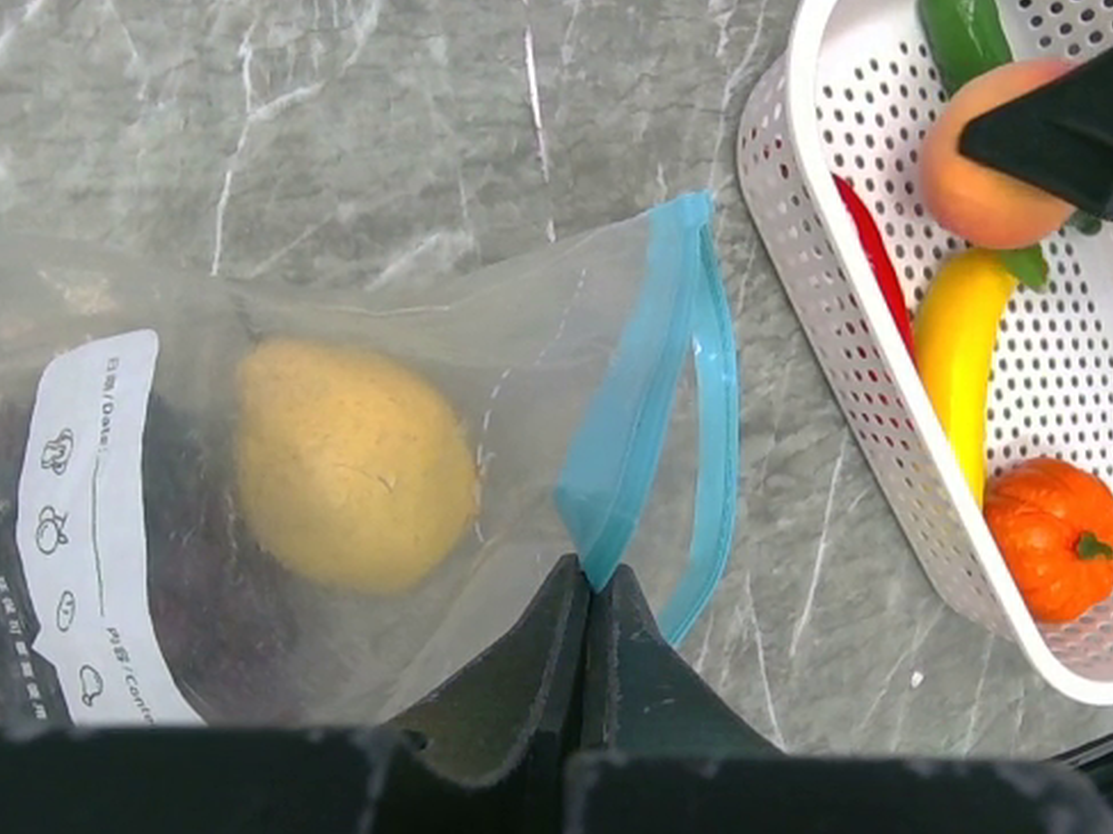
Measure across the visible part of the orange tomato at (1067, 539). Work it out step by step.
Real span ≈ 7.9 cm
Opposite edges: (1030, 460), (1098, 605)
Span in the image = sqrt((1098 - 1030)^2 + (605 - 460)^2) = 160 px
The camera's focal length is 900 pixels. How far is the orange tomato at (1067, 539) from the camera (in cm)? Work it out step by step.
Depth = focal length * real span / span in the image = 900 * 7.9 / 160 = 44.4 cm
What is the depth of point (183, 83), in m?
0.31
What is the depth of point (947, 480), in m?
0.35
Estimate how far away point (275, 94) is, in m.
0.33
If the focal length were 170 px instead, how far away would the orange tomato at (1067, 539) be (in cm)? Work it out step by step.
Depth = focal length * real span / span in the image = 170 * 7.9 / 160 = 8.4 cm
